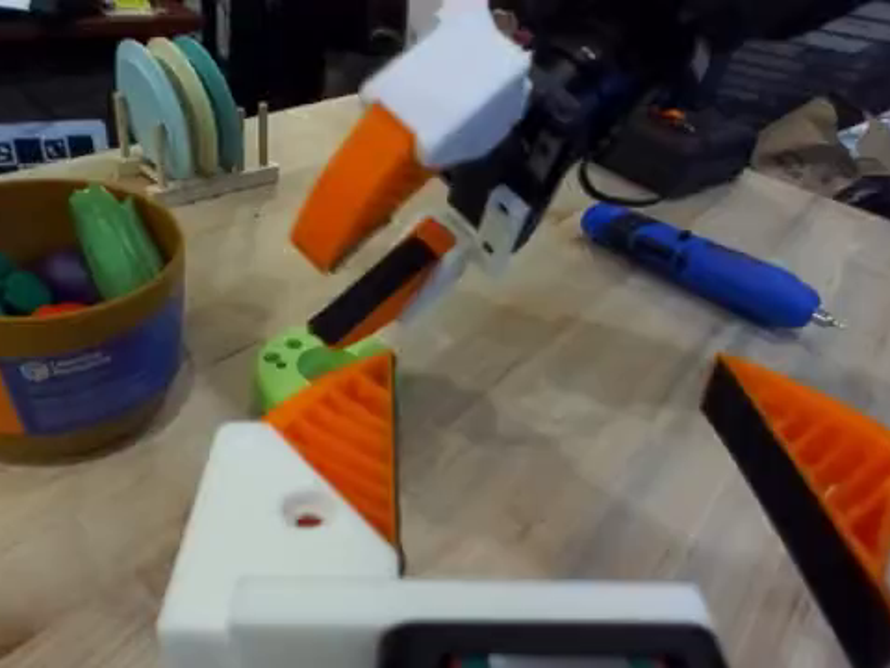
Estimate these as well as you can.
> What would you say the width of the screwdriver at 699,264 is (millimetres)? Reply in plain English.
Edge to edge, the screwdriver at 699,264 spans 44 millimetres.
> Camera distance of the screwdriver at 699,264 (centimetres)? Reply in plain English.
The camera sees the screwdriver at 699,264 at a depth of 56.1 centimetres.
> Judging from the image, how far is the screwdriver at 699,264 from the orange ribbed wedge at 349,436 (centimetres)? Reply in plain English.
The real-world distance between the screwdriver at 699,264 and the orange ribbed wedge at 349,436 is approximately 50.9 centimetres.
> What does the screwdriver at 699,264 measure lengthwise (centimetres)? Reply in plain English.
The longest side of the screwdriver at 699,264 is approximately 22.6 centimetres.
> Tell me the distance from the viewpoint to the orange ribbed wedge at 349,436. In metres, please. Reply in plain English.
From where the picture was taken, the orange ribbed wedge at 349,436 is about 0.132 metres away.
